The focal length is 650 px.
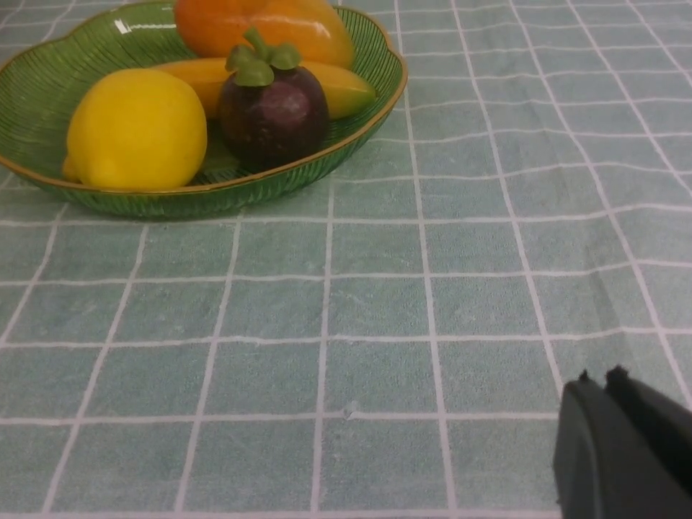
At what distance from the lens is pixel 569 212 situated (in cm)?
34.2

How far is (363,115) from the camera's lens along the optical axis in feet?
1.302

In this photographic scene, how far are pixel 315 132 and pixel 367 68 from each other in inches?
3.82

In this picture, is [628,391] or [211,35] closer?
[628,391]

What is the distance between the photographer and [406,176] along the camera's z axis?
37.3 centimetres

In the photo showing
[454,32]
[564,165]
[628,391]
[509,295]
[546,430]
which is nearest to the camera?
[628,391]

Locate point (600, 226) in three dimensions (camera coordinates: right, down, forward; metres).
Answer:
(0.129, -0.017, 0.333)

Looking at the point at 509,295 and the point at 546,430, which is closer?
the point at 546,430

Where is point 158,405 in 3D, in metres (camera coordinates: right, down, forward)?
(-0.076, 0.059, 0.265)

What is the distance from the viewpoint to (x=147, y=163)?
0.324 meters

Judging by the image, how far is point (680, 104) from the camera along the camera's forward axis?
0.418m

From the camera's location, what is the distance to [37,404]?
0.880ft

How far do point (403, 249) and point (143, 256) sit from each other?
13.1cm

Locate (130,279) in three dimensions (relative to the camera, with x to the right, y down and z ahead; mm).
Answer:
(-105, 10, 321)

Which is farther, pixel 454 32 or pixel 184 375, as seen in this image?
pixel 454 32

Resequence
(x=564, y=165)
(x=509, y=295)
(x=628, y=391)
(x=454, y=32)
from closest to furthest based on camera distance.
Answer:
(x=628, y=391) → (x=509, y=295) → (x=564, y=165) → (x=454, y=32)

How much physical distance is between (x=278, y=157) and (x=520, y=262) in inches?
5.41

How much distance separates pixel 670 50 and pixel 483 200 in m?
0.232

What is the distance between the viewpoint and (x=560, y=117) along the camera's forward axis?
1.354 ft

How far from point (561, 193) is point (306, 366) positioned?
17.4 cm

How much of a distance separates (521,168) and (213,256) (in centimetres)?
18.0

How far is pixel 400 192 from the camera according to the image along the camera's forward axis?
14.29 inches

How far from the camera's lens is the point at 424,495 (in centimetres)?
23.1
